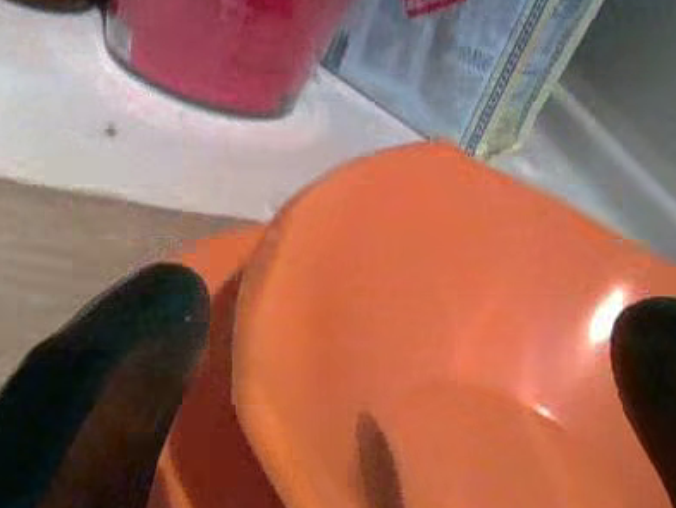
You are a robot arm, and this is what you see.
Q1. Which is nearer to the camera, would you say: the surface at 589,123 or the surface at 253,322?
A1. surface at 253,322

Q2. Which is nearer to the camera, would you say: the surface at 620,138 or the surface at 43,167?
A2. surface at 43,167

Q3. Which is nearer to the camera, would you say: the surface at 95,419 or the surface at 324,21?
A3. surface at 95,419

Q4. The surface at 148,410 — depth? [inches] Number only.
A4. 3.2

